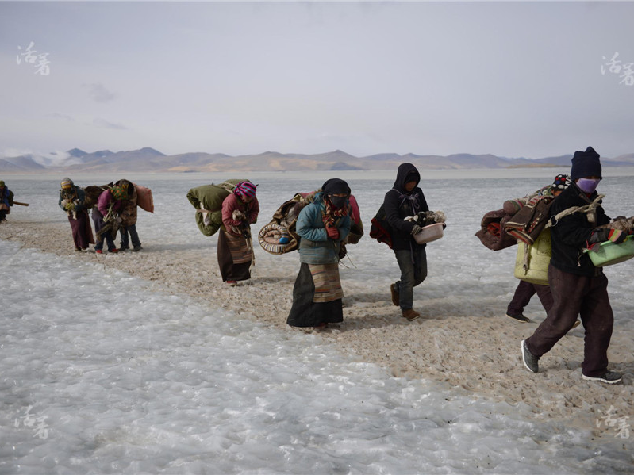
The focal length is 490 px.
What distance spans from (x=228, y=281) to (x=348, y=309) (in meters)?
2.46

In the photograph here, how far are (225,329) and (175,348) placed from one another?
831 mm

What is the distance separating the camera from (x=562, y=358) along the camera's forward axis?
202 inches

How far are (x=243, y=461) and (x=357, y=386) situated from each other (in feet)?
4.83

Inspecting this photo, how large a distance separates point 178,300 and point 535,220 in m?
5.28

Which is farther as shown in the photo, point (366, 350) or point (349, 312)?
point (349, 312)

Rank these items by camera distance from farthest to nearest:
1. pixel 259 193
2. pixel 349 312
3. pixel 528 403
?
1. pixel 259 193
2. pixel 349 312
3. pixel 528 403

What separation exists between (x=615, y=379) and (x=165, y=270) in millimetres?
7774

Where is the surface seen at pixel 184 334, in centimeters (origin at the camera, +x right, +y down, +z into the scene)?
(-165, 121, 621)

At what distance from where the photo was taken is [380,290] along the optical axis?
26.8 feet

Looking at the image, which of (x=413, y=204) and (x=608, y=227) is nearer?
(x=608, y=227)

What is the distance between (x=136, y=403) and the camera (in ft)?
14.4

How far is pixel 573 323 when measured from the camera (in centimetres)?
436

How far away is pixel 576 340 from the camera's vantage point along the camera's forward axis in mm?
5641

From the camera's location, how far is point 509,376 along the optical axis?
479cm

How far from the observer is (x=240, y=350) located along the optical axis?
18.6ft

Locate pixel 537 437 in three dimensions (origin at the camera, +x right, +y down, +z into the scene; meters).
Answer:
(1.71, 1.55, 3.79)

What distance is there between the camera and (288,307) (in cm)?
733

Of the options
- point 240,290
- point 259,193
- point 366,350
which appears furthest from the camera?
point 259,193

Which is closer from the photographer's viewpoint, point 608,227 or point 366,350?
point 608,227

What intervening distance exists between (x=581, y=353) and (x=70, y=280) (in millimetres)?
8130

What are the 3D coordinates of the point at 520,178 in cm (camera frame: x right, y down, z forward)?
(2584, -757, 6209)

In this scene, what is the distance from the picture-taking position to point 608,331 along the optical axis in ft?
14.3
